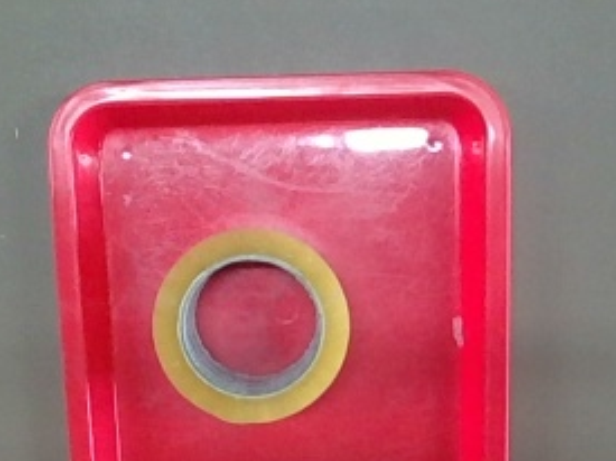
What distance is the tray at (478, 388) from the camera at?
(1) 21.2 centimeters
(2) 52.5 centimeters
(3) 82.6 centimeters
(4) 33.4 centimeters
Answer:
2
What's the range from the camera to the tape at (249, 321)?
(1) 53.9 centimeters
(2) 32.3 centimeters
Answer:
1
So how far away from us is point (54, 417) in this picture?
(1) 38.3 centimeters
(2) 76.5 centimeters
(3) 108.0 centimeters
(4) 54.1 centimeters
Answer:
4
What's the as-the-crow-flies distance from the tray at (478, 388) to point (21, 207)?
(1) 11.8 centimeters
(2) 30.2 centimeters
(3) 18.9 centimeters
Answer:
2
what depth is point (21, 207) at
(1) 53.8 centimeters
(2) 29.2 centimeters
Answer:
1
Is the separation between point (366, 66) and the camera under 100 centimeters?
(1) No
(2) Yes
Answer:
2
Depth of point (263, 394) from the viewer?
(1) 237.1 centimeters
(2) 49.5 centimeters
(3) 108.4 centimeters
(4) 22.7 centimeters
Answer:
2
